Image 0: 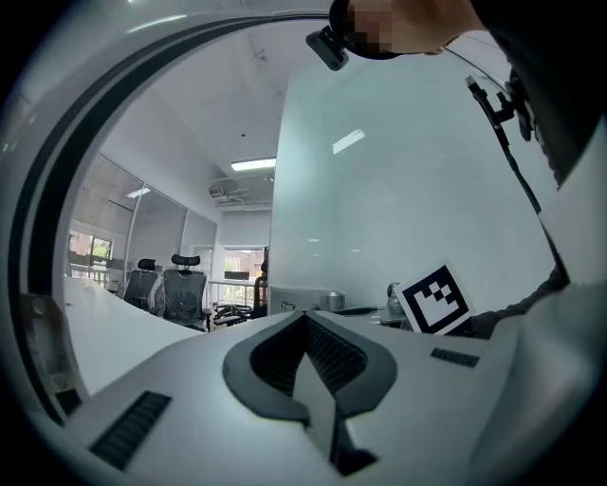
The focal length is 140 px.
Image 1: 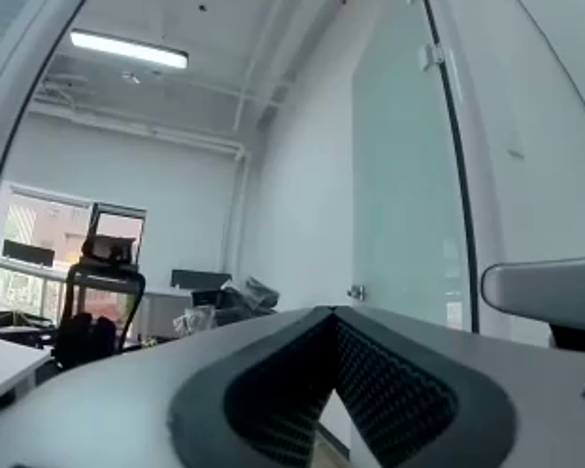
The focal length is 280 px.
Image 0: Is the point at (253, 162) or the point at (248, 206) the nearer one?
point at (253, 162)
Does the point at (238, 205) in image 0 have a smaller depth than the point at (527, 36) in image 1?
no
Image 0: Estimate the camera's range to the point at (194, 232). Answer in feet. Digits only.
10.4
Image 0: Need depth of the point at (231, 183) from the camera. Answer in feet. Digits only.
13.6
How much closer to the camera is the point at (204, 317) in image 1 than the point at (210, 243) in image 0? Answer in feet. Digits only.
4.7
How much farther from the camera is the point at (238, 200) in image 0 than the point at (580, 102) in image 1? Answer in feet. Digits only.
11.7
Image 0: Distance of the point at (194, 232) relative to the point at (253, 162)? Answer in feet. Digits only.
7.8
